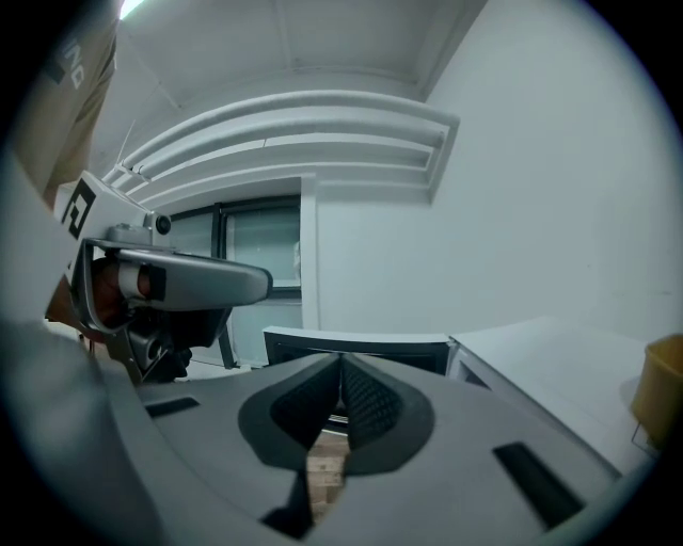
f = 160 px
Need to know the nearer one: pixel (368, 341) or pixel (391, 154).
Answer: pixel (368, 341)
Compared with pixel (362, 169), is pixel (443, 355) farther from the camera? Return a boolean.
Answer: False
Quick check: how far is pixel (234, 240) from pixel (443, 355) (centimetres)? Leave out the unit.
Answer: 179.7
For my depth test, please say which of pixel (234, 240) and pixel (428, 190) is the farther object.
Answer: pixel (234, 240)
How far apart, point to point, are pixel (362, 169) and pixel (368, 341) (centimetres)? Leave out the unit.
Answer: 131.8
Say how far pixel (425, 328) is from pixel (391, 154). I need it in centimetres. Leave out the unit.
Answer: 147.9
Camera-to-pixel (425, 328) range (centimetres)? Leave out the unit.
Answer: 120.1
